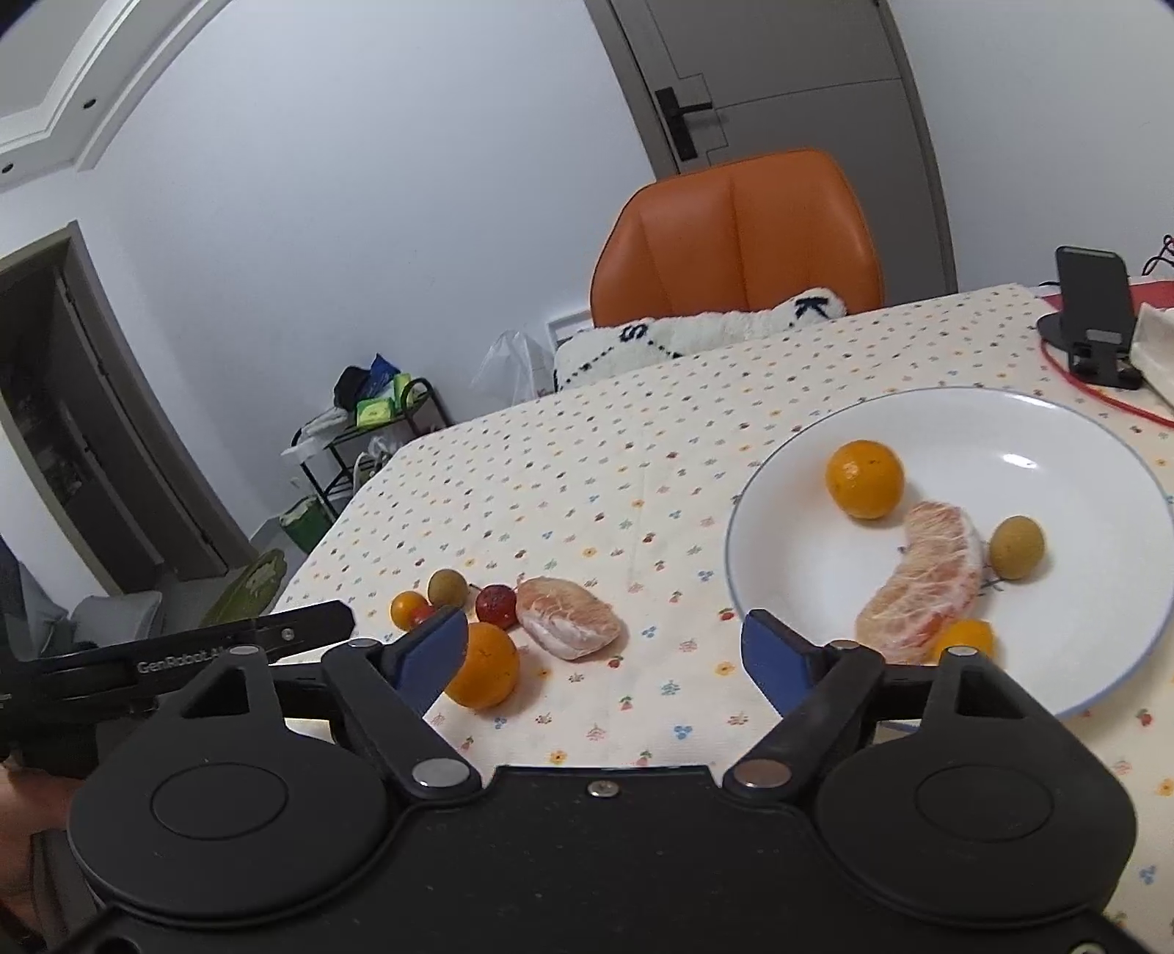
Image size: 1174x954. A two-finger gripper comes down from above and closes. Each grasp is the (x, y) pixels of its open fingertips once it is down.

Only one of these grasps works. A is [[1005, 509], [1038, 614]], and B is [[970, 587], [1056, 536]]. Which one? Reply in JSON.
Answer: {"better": "A", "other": "blocked"}

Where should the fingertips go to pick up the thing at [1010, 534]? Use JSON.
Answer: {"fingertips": [[996, 517], [1027, 608]]}

